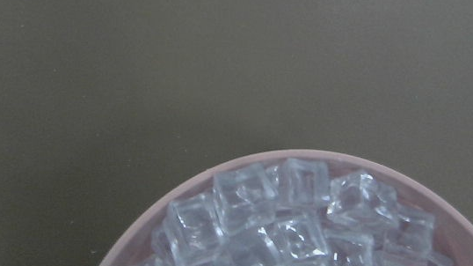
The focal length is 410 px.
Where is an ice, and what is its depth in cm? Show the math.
Pixel: (246, 194)
Edge pixels: (215, 206), (274, 189)
Apparent span = √((274 - 215)² + (206 - 189)²) = 61 px
Real span ≈ 2.7 cm
Depth = focal length · real span / apparent span = 410 · 2.7 / 61 = 18.1 cm
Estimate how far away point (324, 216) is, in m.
0.185
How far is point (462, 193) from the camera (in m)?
0.280
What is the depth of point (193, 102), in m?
0.287
